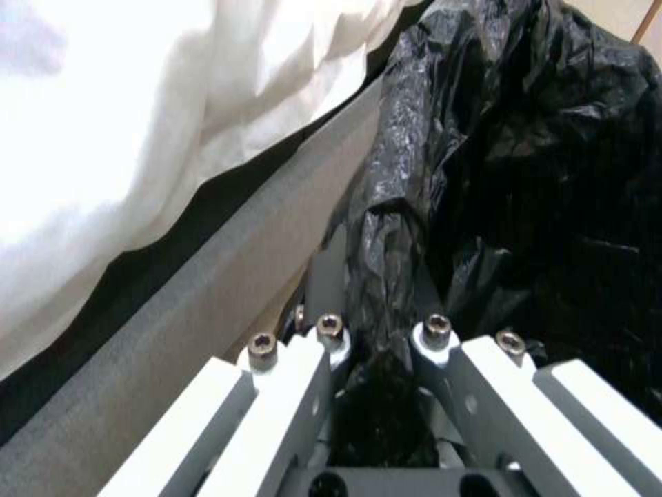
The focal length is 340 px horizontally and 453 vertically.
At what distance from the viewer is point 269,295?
21.50 inches

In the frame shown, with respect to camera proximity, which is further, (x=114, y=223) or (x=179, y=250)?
(x=179, y=250)

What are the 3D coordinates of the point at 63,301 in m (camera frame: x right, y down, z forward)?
(-0.140, 0.021, 0.174)

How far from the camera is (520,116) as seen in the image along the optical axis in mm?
172

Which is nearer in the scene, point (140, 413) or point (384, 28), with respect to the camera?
point (140, 413)

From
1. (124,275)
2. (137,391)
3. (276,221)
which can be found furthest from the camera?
(276,221)

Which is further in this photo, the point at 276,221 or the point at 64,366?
the point at 276,221

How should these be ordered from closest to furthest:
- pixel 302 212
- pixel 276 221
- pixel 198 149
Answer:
pixel 198 149
pixel 276 221
pixel 302 212

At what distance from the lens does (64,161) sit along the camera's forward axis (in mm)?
139

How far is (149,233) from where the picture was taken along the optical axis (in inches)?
8.92

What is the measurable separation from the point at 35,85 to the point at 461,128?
0.567ft

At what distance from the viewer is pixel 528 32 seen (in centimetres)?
16.1

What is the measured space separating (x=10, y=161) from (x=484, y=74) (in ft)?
0.64

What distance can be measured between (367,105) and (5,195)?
0.59 meters

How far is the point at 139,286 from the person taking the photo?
312mm

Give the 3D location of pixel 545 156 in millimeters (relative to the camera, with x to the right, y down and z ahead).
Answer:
(112, -36, 174)

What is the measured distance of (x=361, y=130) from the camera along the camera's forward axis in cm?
62.1

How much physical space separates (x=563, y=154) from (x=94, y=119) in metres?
0.22

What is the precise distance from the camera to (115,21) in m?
0.14

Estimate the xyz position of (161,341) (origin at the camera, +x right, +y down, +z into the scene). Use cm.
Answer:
(-17.5, 7.3, 34.4)

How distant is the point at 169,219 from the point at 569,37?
10.06 inches

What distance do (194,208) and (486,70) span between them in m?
0.28

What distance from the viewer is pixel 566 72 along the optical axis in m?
0.16
